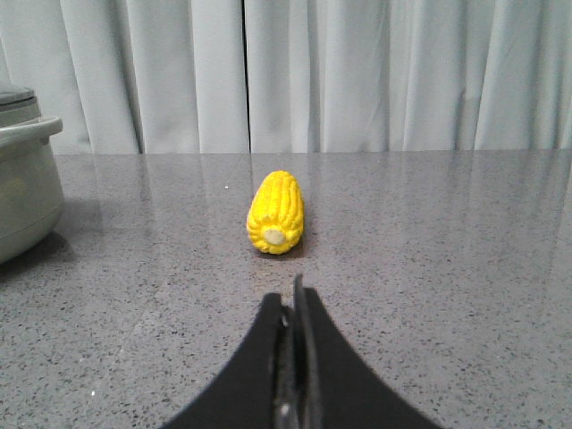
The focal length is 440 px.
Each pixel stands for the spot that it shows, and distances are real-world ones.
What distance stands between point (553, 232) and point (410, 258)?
0.519 feet

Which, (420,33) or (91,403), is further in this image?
(420,33)

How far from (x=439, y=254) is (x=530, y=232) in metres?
0.11

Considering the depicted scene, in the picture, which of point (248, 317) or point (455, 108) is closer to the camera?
point (248, 317)

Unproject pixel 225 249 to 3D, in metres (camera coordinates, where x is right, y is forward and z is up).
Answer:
(-0.054, 0.411, -0.043)

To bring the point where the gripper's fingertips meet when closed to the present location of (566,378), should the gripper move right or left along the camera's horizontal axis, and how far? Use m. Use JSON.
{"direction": "right", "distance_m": 0.153}

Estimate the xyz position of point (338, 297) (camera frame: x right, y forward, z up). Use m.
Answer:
(0.041, 0.328, -0.069)

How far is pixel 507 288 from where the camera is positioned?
0.34 metres

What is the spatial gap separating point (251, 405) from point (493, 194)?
1.781 ft

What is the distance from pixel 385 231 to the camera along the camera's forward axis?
1.445 ft

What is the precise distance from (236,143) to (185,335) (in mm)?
530

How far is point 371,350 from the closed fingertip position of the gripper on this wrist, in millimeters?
172

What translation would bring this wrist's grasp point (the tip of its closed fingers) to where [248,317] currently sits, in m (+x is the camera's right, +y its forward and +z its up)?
(-0.027, 0.190, -0.047)

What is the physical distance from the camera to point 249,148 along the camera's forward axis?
787 millimetres

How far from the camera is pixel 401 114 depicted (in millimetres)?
750

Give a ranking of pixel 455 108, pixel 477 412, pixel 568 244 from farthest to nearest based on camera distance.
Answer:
pixel 455 108
pixel 568 244
pixel 477 412

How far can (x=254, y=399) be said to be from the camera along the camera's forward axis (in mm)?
68

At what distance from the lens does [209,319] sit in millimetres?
306

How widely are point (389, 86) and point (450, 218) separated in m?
0.34

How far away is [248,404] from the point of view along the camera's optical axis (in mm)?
67

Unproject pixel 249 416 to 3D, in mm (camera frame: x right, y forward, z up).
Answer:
(-5, 64, -31)

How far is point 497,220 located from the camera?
46.3 centimetres

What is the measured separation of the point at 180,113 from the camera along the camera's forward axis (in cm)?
77.2

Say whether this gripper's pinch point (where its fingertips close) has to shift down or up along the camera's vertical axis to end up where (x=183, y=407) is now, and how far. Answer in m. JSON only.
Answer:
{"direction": "down", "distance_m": 0.075}

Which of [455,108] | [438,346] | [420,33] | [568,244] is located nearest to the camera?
[438,346]

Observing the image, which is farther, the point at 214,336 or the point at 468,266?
the point at 468,266

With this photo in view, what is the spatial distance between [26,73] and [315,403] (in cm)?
84.7
